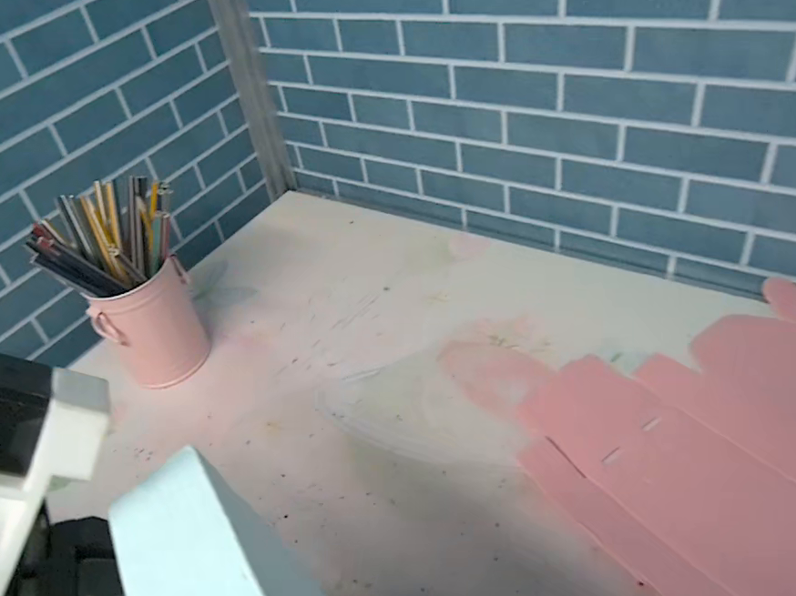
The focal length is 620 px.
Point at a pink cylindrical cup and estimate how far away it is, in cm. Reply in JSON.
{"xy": [149, 322], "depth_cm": 60.6}
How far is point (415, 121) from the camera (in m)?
0.734
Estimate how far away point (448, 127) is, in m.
0.711
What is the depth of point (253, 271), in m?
0.770
